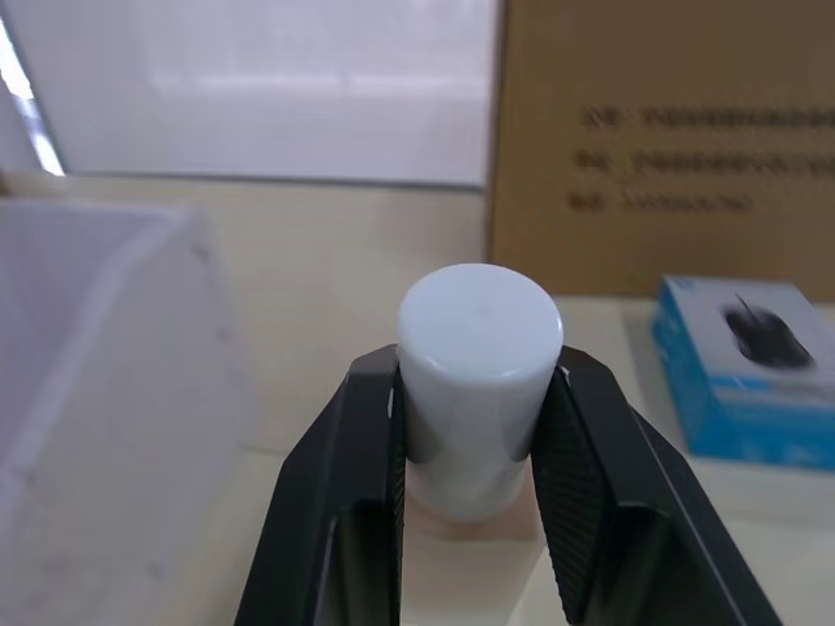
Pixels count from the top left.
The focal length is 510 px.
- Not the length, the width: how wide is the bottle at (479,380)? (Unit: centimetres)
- Approx. 2.1 centimetres.
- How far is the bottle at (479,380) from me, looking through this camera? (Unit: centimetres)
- Approx. 6.9 centimetres.
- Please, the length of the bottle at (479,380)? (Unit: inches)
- Approx. 1.8 inches.
